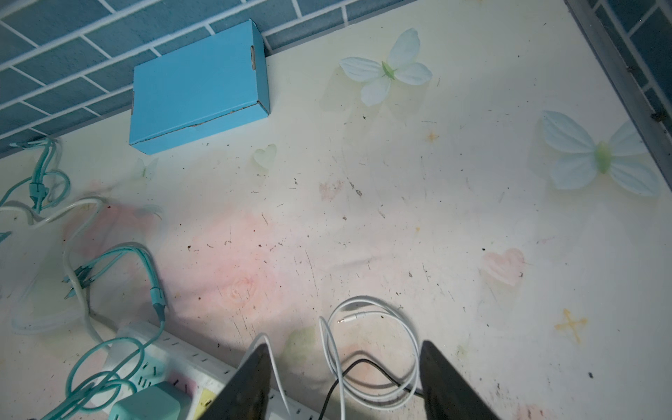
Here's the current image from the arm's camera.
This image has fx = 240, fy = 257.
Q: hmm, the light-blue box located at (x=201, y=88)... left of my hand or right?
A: left
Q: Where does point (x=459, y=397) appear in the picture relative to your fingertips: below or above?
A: below
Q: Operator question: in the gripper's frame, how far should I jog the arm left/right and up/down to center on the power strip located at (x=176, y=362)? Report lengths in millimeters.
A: left: 171 millimeters and down: 146 millimeters
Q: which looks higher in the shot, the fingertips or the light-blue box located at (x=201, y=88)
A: the light-blue box located at (x=201, y=88)
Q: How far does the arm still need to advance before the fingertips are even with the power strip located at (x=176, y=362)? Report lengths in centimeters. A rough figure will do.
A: 9 centimeters
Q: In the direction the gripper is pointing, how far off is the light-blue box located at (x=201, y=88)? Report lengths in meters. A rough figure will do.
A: 0.30 meters
